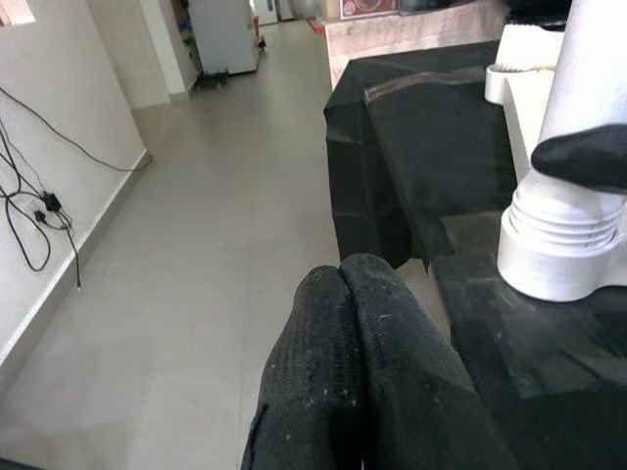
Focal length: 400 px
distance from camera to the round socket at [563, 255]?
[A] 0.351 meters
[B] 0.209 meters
[B]
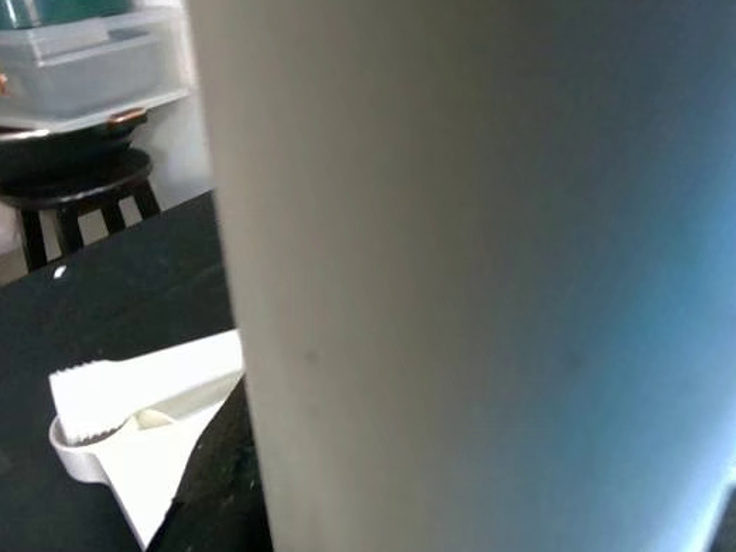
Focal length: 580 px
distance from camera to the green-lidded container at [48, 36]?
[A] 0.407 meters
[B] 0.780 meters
[B]
